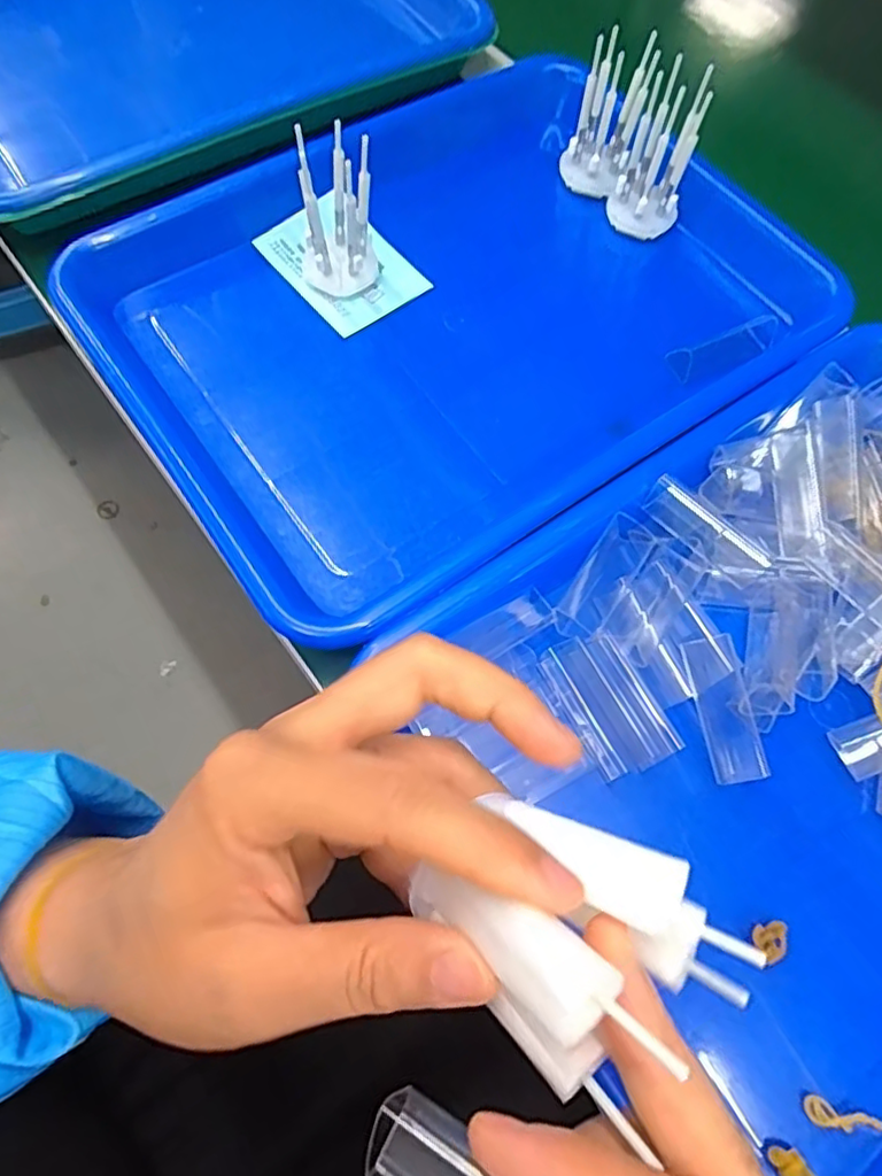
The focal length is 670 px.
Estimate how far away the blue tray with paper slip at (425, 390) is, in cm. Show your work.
Endpoints: (212, 543), (750, 197)
Actual span ~ 32.7 cm
Span in the image = sqrt((750 - 212)**2 + (543 - 197)**2) = 640 px
Distance = focal length * actual span / span in the image = 670 * 32.7 / 640 = 34.2 cm
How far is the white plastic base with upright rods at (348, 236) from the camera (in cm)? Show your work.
Endpoints: (335, 120), (350, 297)
Actual span ~ 8.6 cm
Span in the image = sqrt((350 - 335)**2 + (297 - 120)**2) = 178 px
Distance = focal length * actual span / span in the image = 670 * 8.6 / 178 = 32.4 cm
